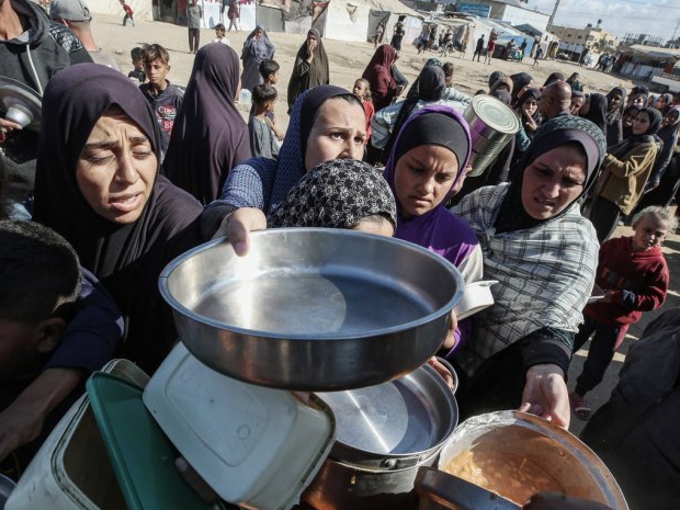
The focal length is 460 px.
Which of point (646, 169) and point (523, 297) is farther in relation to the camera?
point (646, 169)

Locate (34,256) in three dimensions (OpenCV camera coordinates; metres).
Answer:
(-0.84, 0.00, 1.24)

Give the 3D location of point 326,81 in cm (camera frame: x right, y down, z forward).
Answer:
(-24, -288, 758)

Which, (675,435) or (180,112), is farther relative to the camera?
(180,112)

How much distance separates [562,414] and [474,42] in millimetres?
38955

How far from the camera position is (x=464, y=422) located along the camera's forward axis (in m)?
1.10

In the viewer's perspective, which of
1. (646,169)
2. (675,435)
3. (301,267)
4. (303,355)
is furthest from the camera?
(646,169)

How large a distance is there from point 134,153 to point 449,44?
112 feet

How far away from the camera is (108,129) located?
4.55 feet

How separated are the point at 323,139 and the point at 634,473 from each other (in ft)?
5.28

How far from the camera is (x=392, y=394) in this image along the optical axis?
1223mm

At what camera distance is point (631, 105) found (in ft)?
28.2

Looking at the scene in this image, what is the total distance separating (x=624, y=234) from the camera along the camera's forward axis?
7265 millimetres

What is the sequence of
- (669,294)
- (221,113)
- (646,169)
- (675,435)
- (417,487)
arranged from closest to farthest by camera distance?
(417,487), (675,435), (221,113), (646,169), (669,294)

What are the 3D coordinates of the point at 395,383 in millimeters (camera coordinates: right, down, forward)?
(151, 352, 1266)

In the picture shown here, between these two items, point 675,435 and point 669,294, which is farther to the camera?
point 669,294

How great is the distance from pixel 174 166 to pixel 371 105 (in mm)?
3402

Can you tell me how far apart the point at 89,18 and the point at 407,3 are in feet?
158

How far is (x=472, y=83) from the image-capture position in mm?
22111

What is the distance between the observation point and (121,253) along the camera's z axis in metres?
1.57

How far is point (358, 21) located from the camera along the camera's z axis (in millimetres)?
30163

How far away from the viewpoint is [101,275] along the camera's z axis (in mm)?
1592

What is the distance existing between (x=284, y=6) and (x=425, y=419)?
30.8 m
